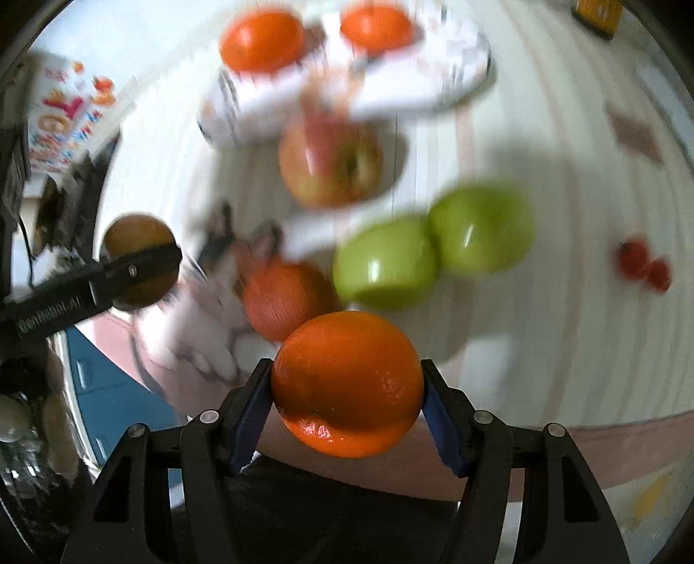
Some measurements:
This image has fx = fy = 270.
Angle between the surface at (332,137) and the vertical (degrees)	38
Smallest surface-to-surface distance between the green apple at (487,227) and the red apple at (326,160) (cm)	4.1
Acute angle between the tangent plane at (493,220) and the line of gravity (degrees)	85
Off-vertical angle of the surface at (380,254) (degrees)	85
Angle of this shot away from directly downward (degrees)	20
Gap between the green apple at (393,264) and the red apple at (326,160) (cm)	2.7
